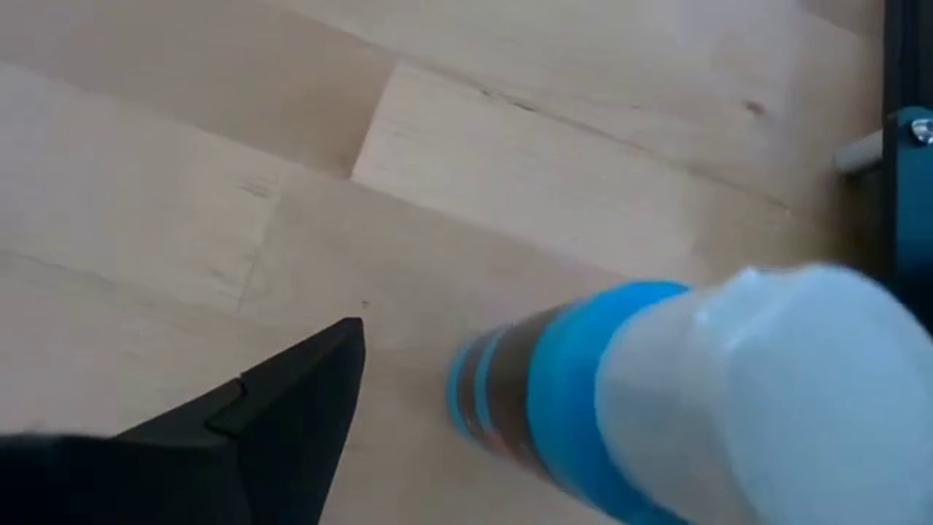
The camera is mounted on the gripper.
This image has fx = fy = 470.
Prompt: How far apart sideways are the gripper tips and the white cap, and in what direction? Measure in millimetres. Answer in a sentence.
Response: I'd say 16 millimeters to the right.

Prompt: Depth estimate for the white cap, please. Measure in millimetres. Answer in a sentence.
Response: The depth is 41 millimeters.

